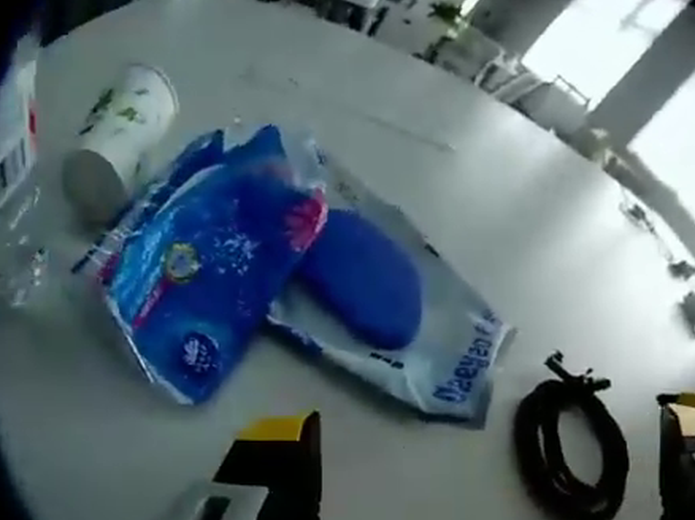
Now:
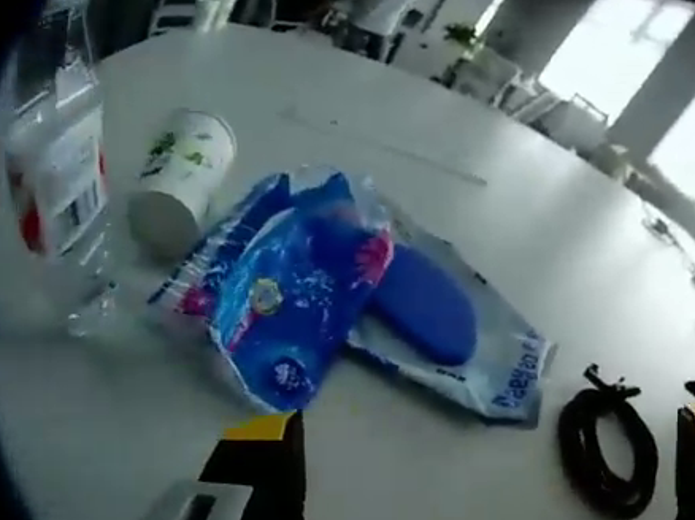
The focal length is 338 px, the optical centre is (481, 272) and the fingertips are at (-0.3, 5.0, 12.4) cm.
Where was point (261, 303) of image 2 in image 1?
[174, 271]
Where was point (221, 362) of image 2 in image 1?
[122, 337]
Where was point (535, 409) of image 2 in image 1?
[483, 404]
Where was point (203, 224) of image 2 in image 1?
[132, 185]
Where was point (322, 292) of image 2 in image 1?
[243, 259]
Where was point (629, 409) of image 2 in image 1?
[597, 404]
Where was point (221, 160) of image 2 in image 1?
[158, 117]
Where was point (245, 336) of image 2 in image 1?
[154, 308]
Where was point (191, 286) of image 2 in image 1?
[113, 253]
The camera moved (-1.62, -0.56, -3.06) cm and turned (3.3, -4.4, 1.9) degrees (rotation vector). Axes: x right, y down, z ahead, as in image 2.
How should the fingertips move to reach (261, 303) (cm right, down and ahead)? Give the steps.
Same point in image 1: (174, 271)
Lens distortion: too large to triangulate
Depth ≈ 14.3 cm
Right of the camera ≈ -11.1 cm
Down from the camera ≈ 1.6 cm
From the fingertips = (right, down, depth) - fingertips = (-11.1, 1.6, 14.3) - (-0.3, 5.0, 12.4) = (-10.8, -3.4, 1.9) cm
Would closing now pinch that exact spot? no
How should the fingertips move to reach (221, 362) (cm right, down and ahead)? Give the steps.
Same point in image 1: (122, 337)
Lens distortion: too large to triangulate
Depth ≈ 12.8 cm
Right of the camera ≈ -13.1 cm
Down from the camera ≈ 4.5 cm
From the fingertips = (right, down, depth) - fingertips = (-13.1, 4.5, 12.8) - (-0.3, 5.0, 12.4) = (-12.8, -0.5, 0.4) cm
Would closing now pinch that exact spot? no
